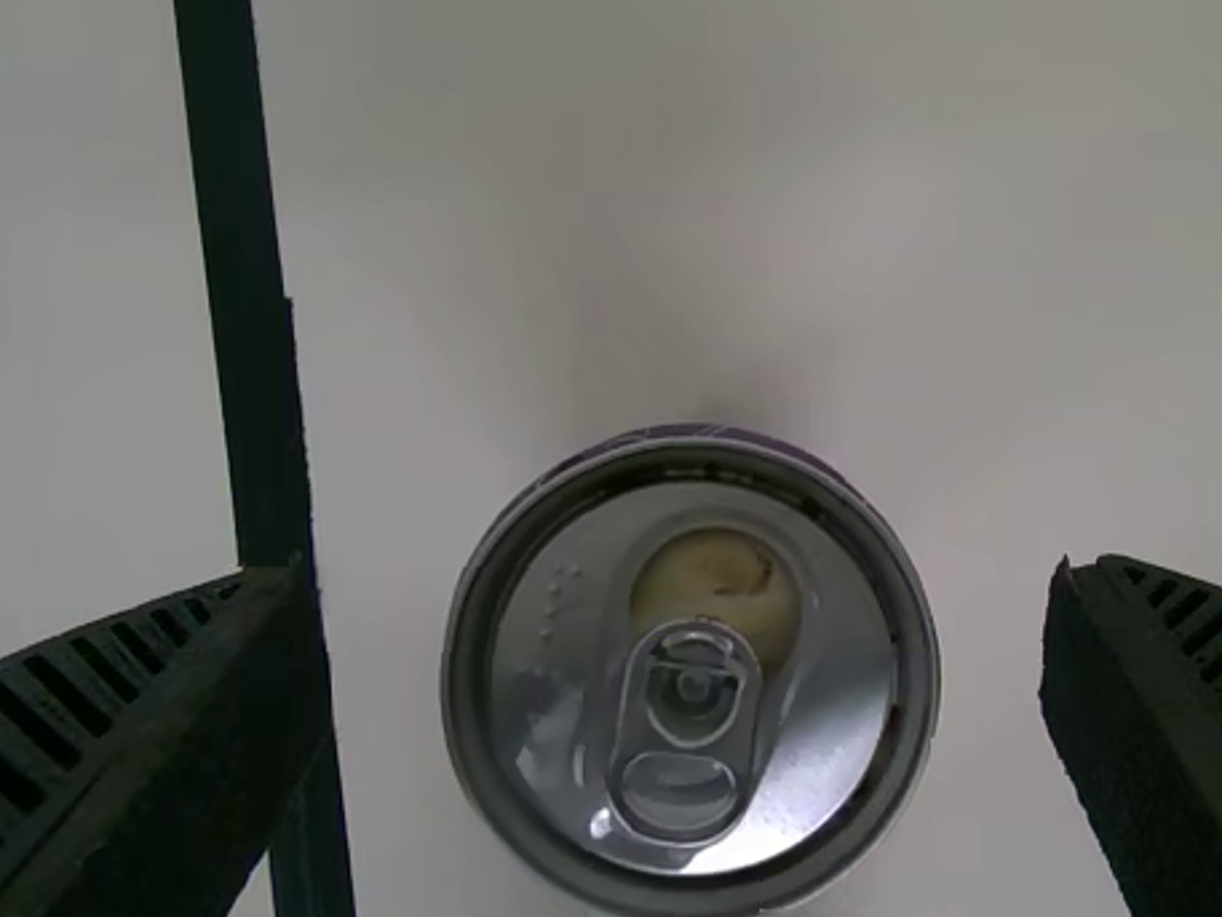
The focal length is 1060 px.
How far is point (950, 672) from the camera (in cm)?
27.0
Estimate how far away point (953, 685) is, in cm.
27.0
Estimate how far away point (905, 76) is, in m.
0.262
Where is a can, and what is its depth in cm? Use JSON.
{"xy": [691, 642], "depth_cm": 11.5}
